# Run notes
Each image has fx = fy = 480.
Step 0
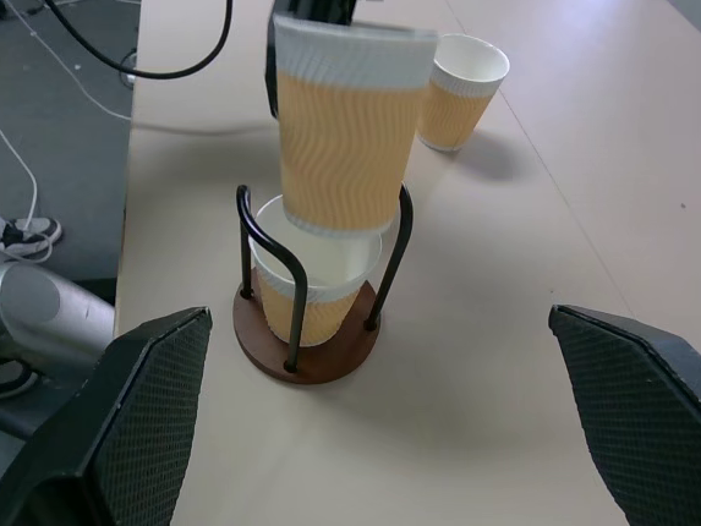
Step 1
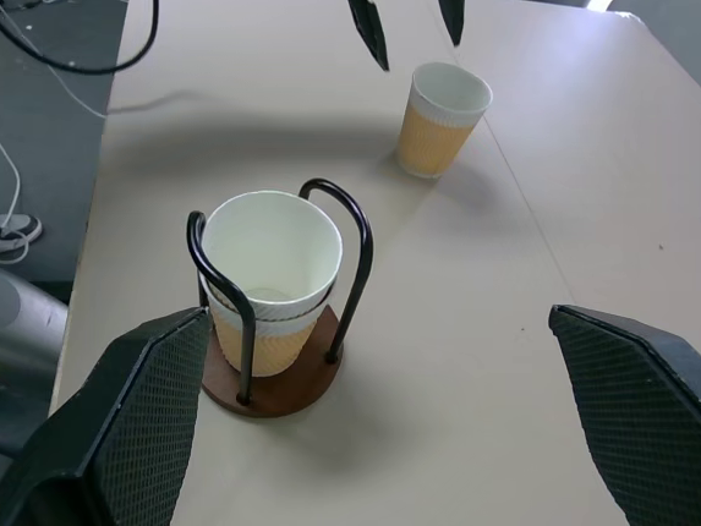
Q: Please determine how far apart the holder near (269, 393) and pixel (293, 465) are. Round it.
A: About 5 cm
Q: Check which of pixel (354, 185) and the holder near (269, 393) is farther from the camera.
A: Pixel (354, 185)
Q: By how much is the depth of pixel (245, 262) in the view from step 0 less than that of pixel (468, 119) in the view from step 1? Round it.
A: 11 cm
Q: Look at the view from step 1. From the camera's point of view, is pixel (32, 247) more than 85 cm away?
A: Yes
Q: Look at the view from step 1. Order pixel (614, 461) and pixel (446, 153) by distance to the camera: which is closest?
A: Pixel (614, 461)
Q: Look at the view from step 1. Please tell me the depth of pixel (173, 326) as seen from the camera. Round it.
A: About 8 cm
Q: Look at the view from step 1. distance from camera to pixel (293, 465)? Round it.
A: About 29 cm
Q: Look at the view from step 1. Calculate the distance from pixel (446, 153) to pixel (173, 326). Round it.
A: About 40 cm
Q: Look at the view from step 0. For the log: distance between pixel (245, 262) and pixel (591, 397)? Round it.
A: About 24 cm
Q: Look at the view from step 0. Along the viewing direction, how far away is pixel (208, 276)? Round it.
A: About 35 cm
